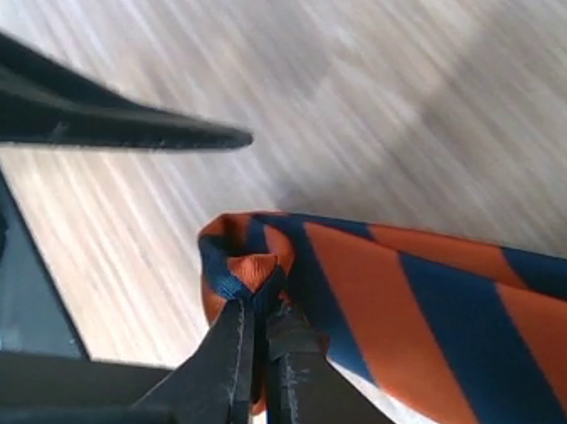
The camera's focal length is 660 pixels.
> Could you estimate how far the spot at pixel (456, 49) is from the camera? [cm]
13.0 cm
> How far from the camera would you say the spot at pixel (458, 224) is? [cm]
13.6 cm
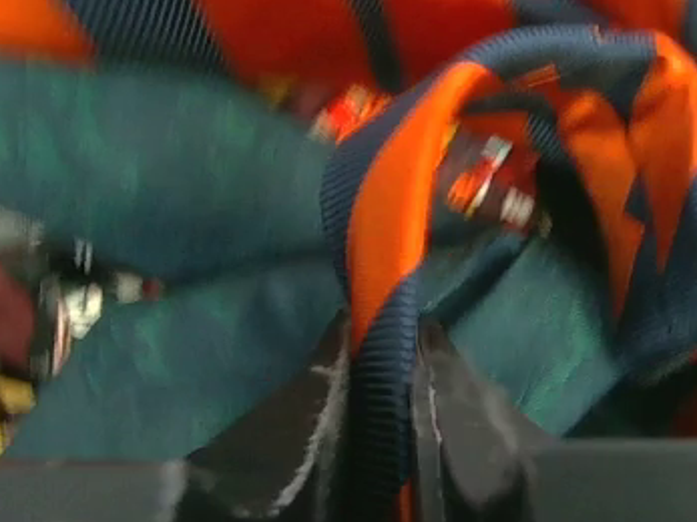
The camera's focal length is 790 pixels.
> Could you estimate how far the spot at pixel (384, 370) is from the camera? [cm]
11.3 cm
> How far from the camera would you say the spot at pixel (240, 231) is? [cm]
14.5 cm
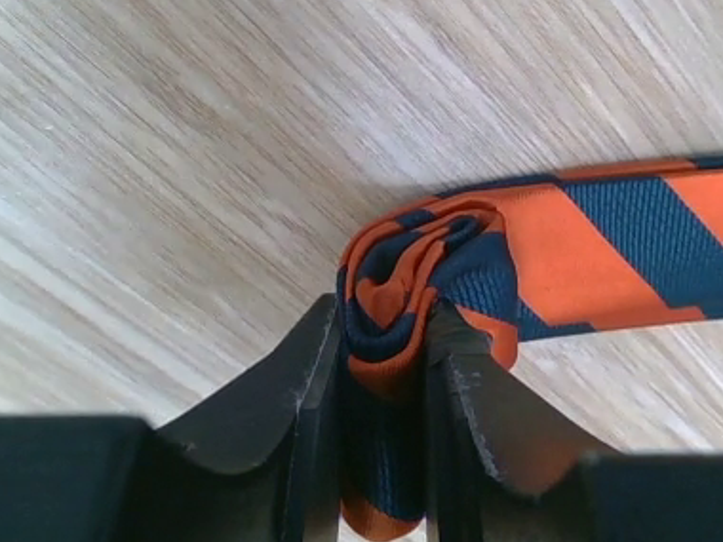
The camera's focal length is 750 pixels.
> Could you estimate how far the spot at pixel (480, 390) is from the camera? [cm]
9.4 cm
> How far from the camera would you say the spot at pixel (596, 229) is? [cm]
16.8 cm
